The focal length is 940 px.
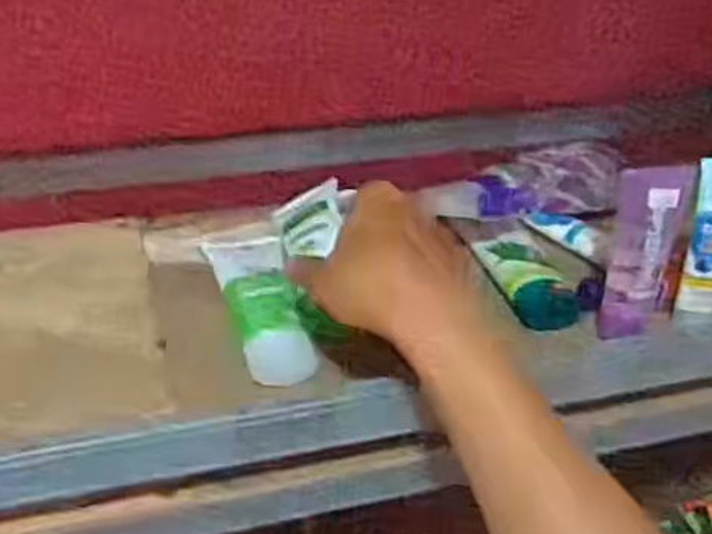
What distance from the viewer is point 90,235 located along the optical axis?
739 mm

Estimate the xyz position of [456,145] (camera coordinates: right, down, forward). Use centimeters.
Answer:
(9.2, -11.1, 86.5)

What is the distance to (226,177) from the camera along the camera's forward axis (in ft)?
2.883

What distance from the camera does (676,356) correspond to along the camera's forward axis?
27.08 inches

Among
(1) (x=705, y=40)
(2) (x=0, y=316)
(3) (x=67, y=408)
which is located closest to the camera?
(3) (x=67, y=408)

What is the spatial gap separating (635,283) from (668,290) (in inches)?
1.61

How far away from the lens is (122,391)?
1.997 feet

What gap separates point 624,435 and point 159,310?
13.67 inches

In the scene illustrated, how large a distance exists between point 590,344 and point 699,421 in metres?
0.095

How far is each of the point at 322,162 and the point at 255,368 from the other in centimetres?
33.0

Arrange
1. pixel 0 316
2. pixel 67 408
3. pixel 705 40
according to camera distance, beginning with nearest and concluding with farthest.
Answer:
pixel 67 408 < pixel 0 316 < pixel 705 40

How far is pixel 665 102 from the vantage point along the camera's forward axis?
840 millimetres

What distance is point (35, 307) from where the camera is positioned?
26.45 inches

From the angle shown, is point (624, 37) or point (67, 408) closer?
point (67, 408)

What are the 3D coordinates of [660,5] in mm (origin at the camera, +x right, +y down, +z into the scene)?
(263, -226, 812)

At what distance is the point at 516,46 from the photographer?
2.790ft

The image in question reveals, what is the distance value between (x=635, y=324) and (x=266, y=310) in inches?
10.42

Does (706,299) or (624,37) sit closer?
(706,299)

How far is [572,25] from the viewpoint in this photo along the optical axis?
2.732 feet

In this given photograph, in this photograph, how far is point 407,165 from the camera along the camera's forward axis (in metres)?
0.871

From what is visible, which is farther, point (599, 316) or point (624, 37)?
point (624, 37)

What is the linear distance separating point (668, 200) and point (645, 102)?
267mm

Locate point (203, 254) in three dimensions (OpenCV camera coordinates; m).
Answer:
(-0.114, -0.010, 0.707)
